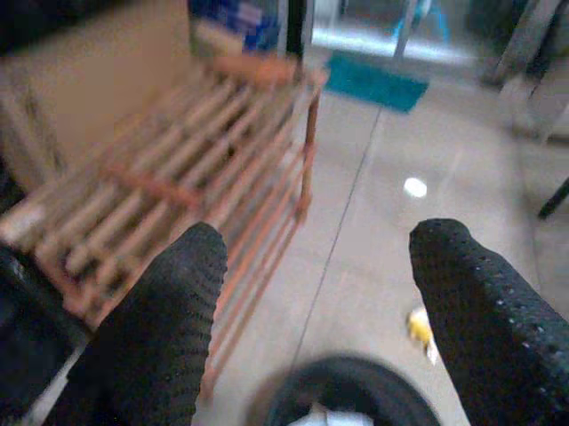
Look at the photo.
- depth reading for the yellow packet at (420, 327): 784 mm.
- the surface at (310, 343) camera range: 786 mm.
- camera-to-surface at (156, 145) distance: 537 mm.
- the surface at (231, 97) distance from lens: 710 mm.
- the surface at (406, 197) depth value: 1065 mm.
- nearest to cam (the surface at (458, 376)|the surface at (220, 206)): The surface at (458, 376).
